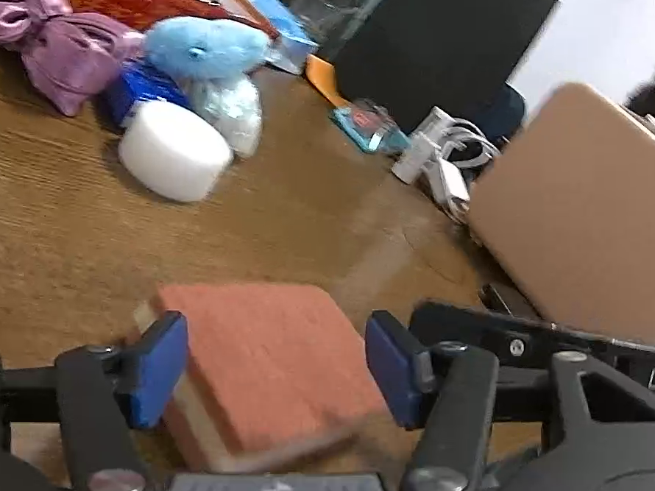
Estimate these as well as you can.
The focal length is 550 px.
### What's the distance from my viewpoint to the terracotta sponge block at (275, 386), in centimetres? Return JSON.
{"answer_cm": 17.3}

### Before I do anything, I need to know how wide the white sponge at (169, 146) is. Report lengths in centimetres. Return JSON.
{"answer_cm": 5.7}

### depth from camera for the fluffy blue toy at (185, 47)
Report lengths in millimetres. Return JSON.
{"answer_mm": 340}

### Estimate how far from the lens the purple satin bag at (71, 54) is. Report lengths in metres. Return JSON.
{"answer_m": 0.277}

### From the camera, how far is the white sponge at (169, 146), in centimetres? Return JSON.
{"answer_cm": 28.7}

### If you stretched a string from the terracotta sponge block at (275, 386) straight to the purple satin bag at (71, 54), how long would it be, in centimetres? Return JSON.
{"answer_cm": 20.5}

